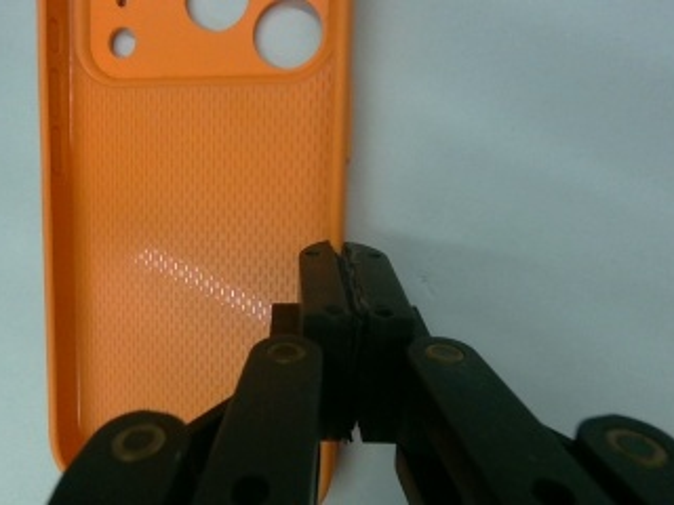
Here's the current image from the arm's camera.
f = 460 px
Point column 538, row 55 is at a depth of 10.5 cm.
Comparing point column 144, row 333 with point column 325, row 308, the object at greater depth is point column 144, row 333.
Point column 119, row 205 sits 9.8 cm from the camera.
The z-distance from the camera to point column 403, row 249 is 11.1 cm.
